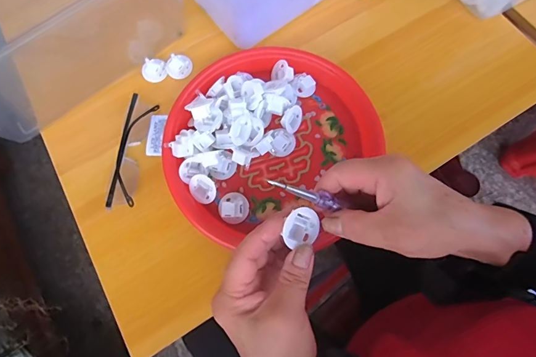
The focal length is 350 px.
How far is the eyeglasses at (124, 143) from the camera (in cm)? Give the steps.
Edges: (136, 93), (106, 208)
Actual size ≈ 13.8 cm
Size in the image = √((136 - 106)² + (208 - 93)²) = 119 px
Depth = focal length × actual size / size in the image = 350 × 13.8 / 119 = 40.6 cm
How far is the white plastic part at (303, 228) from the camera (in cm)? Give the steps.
Edges: (298, 207), (298, 247)
Actual size ≈ 3.1 cm
Size in the image = 247 - 207 = 40 px
Depth = focal length × actual size / size in the image = 350 × 3.1 / 40 = 27.1 cm
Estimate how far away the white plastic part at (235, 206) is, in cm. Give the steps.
Edges: (233, 192), (233, 224)
Actual size ≈ 3.5 cm
Size in the image = 224 - 192 = 32 px
Depth = focal length × actual size / size in the image = 350 × 3.5 / 32 = 38.3 cm
